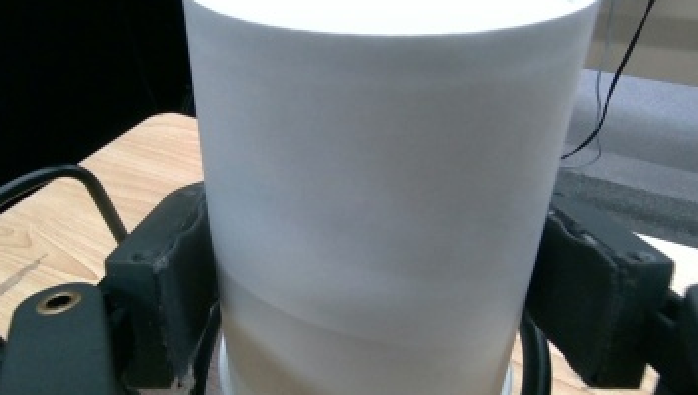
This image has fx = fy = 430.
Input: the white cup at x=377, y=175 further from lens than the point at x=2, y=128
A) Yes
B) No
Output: B
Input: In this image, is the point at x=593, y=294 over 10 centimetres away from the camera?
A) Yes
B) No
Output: B
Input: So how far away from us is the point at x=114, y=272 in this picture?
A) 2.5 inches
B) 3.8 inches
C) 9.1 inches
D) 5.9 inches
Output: A
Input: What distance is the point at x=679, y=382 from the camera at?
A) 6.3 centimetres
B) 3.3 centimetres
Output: A
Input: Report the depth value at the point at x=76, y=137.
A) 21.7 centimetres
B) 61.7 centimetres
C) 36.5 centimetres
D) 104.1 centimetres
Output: D
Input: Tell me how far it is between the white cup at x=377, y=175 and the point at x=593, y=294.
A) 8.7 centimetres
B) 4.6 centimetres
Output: B
